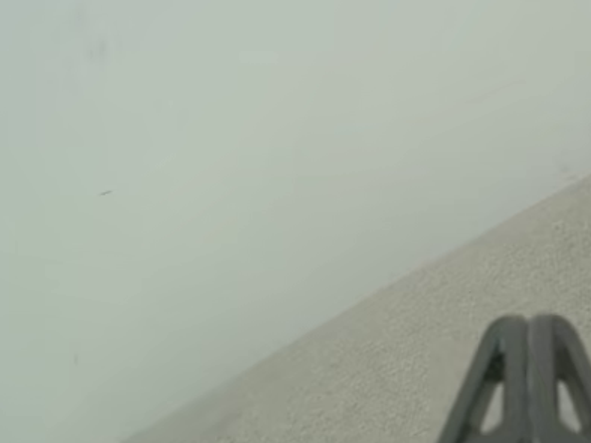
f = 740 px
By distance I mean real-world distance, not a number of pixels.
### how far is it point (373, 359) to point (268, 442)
0.077 m

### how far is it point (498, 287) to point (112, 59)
0.445 m

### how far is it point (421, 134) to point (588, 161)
0.147 m

